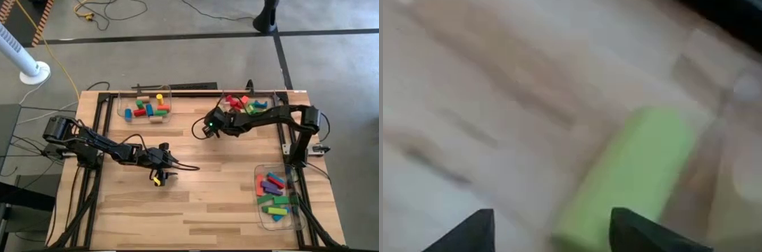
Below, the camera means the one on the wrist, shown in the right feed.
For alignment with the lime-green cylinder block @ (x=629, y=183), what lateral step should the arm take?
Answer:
Right by 2.8 centimeters
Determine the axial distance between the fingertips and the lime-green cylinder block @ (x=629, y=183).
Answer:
2.6 centimeters
